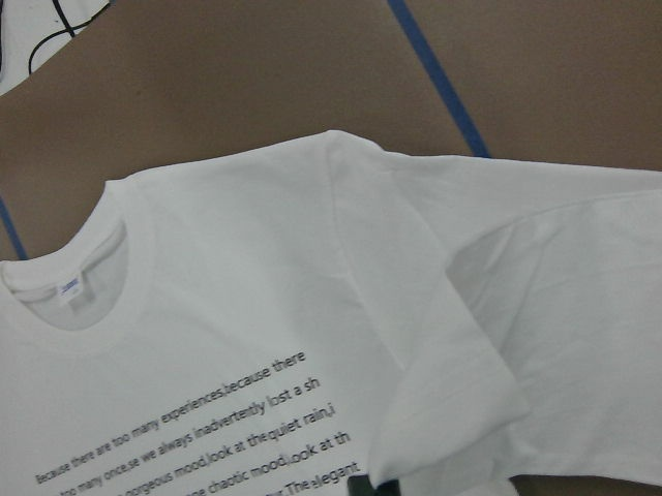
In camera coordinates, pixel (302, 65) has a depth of 36.1 cm.
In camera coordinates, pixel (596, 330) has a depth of 27.4 cm.
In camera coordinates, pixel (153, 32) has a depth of 39.8 cm.
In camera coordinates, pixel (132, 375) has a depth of 41.5 cm.
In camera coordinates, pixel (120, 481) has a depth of 42.2 cm.
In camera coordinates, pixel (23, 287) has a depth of 44.8 cm.
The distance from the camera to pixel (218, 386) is 38.9 cm.
